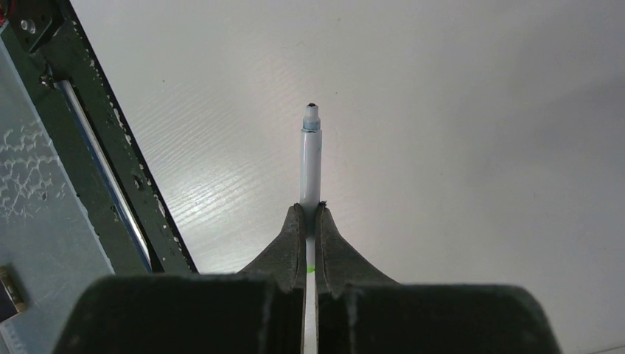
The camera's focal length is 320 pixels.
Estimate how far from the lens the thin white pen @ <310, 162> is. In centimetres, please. 13.0 centimetres
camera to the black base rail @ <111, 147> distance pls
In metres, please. 0.328 metres
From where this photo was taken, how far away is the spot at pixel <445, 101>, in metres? 0.195 metres
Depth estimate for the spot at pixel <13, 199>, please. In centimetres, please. 43.0 centimetres
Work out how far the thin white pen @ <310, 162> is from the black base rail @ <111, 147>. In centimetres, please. 29.0 centimetres
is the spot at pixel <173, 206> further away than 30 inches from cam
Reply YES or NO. NO
